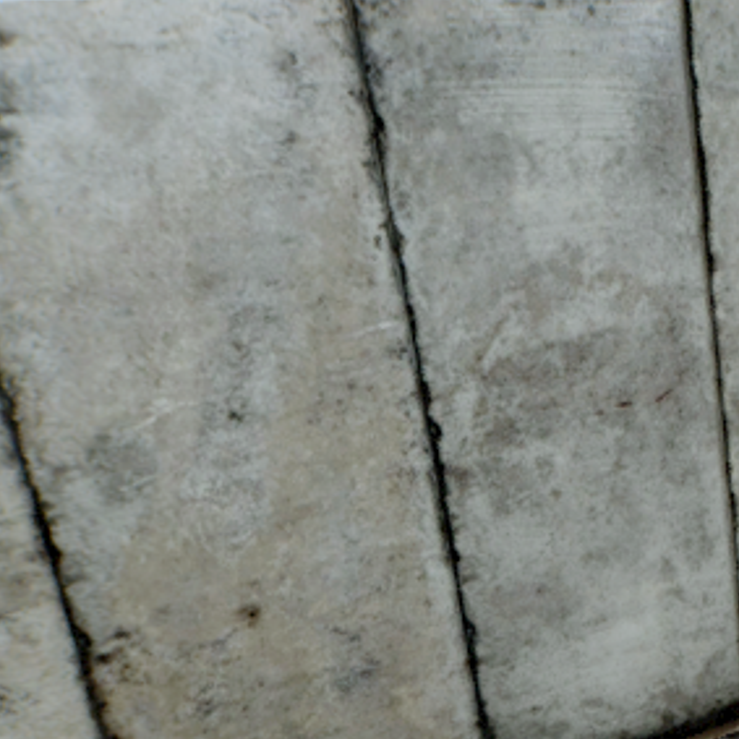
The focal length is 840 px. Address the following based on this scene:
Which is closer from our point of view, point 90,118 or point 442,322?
point 90,118

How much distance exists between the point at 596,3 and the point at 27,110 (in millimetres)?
1824

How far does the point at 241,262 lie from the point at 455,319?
0.71 metres

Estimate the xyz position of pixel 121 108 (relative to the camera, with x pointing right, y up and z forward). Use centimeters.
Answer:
(-68, 75, 273)

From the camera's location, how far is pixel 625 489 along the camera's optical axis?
3094mm

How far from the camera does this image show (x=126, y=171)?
2.74 m

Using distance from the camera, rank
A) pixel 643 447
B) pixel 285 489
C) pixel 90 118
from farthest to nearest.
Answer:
pixel 643 447, pixel 285 489, pixel 90 118

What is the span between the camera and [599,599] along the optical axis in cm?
312

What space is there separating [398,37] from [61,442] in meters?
1.64

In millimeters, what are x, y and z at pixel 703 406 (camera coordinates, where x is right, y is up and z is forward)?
(1321, -139, 3119)

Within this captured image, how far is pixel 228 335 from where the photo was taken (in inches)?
111

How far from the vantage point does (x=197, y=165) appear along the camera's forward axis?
109 inches

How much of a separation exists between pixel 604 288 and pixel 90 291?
1689 millimetres

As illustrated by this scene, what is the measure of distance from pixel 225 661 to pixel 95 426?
881mm

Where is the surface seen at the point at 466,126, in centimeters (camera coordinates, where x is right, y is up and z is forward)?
(34, 81, 288)

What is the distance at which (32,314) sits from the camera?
274cm

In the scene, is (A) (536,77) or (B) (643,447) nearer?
(A) (536,77)

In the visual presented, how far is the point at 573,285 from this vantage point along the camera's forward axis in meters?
2.99

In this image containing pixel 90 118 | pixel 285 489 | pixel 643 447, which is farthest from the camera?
pixel 643 447

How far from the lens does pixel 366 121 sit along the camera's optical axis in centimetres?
283

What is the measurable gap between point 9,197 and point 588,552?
2213 millimetres

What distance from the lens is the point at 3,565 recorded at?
9.12 ft
